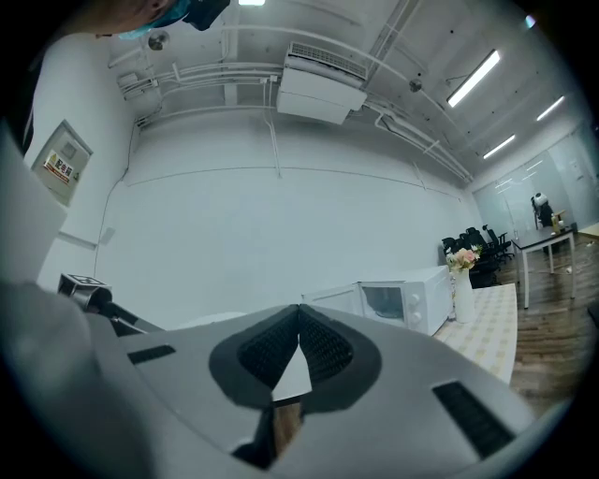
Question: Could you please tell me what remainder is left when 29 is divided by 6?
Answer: A remainder of 5

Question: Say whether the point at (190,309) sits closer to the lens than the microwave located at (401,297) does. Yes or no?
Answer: No.

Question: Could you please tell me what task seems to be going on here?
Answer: A gripper seems to be held near a table with a microwave, but the exact task isn't clear.

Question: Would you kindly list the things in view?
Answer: Gripper, microwave, flowers in a vase, checked tablecloth, chairs, desk, ceiling lights

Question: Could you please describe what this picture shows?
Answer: A fisheye view looks over a gripper's jaws into a white-walled room with a table, some furniture and exposed ceiling pipes.

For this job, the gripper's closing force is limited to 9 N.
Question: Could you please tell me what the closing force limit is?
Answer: The closing force is limited to 9 N.

